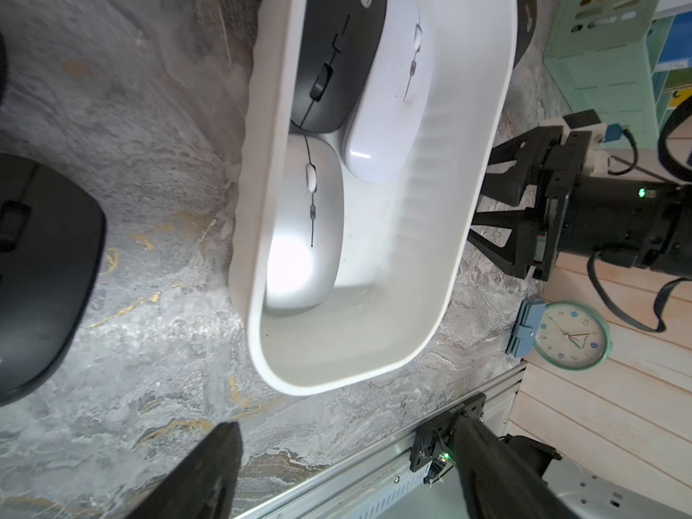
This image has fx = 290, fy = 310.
the logo-marked black mouse located at (7, 279) camera range:
10 cm
estimated depth of the spot at pixel (327, 177):
18 cm
camera depth of the spot at pixel (397, 191):
25 cm
the spot at pixel (253, 381) depth estimate:
21 cm
distance to the spot at pixel (555, 334) minus distance to the spot at pixel (520, 233):
35 cm
the spot at pixel (402, 195) depth (from camera):
25 cm
the spot at pixel (276, 461) distance to camera:
25 cm
true distance the spot at pixel (276, 461) to the logo-marked black mouse located at (7, 279):
22 cm
